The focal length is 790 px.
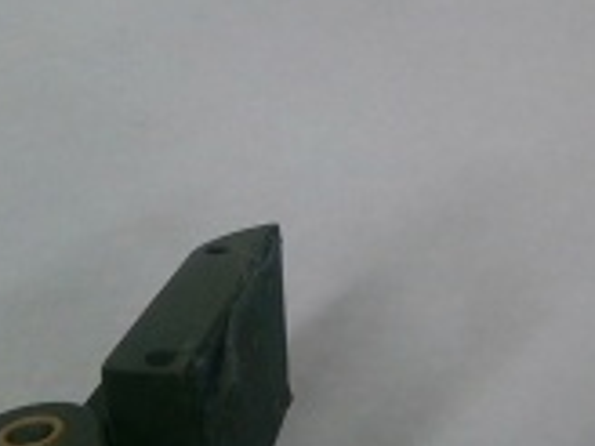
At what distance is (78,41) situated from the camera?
0.480 feet

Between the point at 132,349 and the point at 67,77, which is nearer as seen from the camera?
the point at 132,349

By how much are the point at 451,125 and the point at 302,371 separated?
0.182 feet

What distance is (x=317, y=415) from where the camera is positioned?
0.414ft

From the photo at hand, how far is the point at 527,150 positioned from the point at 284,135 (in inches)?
1.84

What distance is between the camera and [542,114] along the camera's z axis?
0.499 feet

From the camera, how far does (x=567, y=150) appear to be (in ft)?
0.49

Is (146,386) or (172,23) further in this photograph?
(172,23)

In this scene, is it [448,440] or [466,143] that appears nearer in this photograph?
[448,440]

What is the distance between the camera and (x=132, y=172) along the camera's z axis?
5.45 inches

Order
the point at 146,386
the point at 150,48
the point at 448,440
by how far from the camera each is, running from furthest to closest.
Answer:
the point at 150,48
the point at 448,440
the point at 146,386

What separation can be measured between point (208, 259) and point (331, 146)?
60 mm

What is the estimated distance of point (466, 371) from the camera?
0.430 feet

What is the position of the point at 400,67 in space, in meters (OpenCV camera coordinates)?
(0.020, -0.030, 0.152)

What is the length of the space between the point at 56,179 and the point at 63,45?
0.083ft

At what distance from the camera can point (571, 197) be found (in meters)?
0.15

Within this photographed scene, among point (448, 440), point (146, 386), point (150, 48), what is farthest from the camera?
point (150, 48)

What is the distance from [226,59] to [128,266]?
0.04 meters

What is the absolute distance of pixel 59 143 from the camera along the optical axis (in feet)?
0.46

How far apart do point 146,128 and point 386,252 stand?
1.82 inches

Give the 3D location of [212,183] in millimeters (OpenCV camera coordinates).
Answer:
(-14, -7, 139)

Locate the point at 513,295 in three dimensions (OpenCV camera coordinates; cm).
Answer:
(3.9, 1.3, 13.7)

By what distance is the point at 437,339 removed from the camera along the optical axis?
13.3cm
